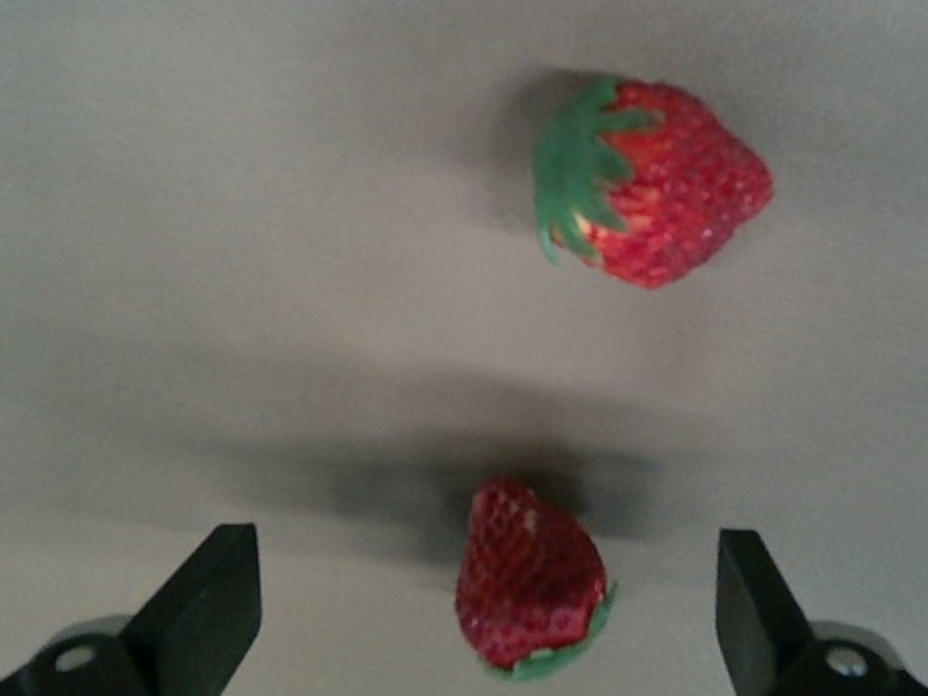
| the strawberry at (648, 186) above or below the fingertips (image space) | Above |
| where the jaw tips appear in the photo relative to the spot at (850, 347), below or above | Below |
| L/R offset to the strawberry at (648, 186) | 24 mm to the right |
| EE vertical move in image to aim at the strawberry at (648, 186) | Up |
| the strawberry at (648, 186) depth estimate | 108 mm |
